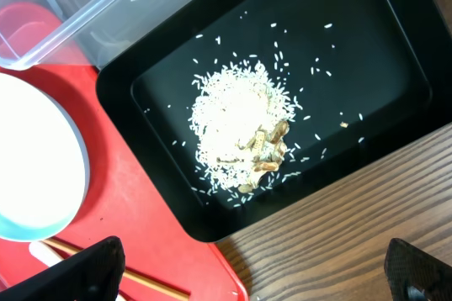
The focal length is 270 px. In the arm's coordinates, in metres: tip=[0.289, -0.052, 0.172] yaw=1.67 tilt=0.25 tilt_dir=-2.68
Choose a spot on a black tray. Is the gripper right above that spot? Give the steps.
Black tray: pixel (400, 81)
Where the gripper would land: (271, 152)
Offset right in the image: about 0.114 m
Offset up in the image: about 0.068 m
Image right, in the arm's axes = (cos(yaw), sin(yaw)) = (cos(1.67), sin(1.67)) = (-0.099, 0.995)
Image up, in the arm's axes = (-sin(yaw), cos(yaw)) = (-0.995, -0.099)
Move = offset right * image right + offset up * image up = 0.114 * (-0.099, 0.995) + 0.068 * (-0.995, -0.099) = (-0.079, 0.107) m
Goal = tip + move = (0.289, -0.052) + (-0.079, 0.107) = (0.210, 0.055) m
Length of the move = sqrt((-0.079)^2 + 0.107^2) = 0.133 m
Lined up (within 0.02 m)? 0.133 >= 0.02, so no
